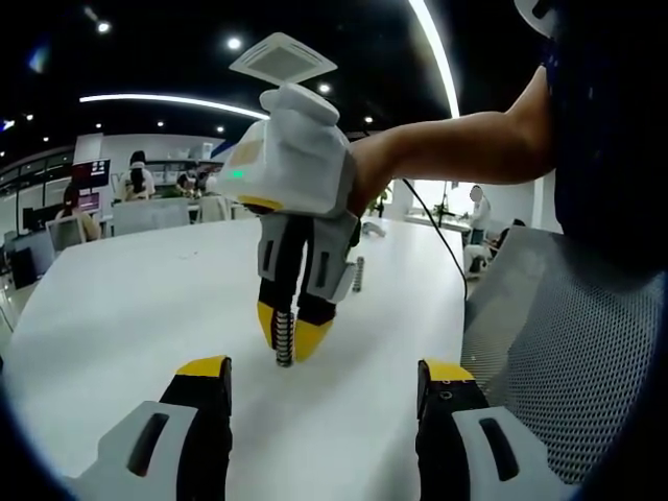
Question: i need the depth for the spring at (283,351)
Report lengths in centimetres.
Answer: 17.9 cm

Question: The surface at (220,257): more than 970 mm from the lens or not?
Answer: no

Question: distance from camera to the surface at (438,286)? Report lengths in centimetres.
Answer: 42.3 cm

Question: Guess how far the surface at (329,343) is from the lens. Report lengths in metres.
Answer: 0.228 m

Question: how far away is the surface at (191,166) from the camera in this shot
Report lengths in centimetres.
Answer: 357.4 cm

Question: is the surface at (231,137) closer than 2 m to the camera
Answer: no

